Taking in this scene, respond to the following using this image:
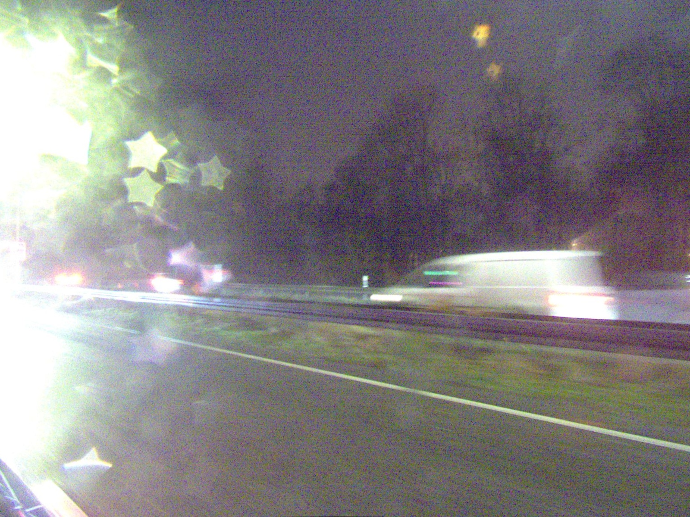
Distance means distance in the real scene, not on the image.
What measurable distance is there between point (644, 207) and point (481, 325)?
51.5ft

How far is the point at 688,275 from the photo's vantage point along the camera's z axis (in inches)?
393

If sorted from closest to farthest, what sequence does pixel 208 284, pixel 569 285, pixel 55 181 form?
pixel 569 285 < pixel 55 181 < pixel 208 284

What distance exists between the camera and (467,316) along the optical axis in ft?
20.2

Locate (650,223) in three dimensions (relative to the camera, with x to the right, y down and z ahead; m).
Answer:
(11.57, -1.30, 16.41)

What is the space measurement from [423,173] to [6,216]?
2988cm

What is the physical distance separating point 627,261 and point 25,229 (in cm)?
2767

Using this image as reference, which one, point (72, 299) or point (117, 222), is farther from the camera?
point (117, 222)

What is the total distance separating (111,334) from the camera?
952cm

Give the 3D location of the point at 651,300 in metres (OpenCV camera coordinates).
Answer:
(5.17, 0.68, 7.33)

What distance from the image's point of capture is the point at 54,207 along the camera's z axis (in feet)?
79.2

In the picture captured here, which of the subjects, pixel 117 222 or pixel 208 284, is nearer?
pixel 208 284

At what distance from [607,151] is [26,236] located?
98.1 feet

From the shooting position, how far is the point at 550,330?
5.53m

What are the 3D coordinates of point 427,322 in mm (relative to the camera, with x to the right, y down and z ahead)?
(1257, 950, 6595)

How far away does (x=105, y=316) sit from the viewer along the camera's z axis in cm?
1311

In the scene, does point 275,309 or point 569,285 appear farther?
point 275,309

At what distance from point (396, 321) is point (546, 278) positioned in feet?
11.0

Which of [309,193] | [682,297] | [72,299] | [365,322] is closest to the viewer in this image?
[365,322]

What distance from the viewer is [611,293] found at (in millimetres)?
7563

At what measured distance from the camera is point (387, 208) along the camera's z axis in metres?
30.0

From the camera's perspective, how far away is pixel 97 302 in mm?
15294

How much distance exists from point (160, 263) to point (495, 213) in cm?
3269
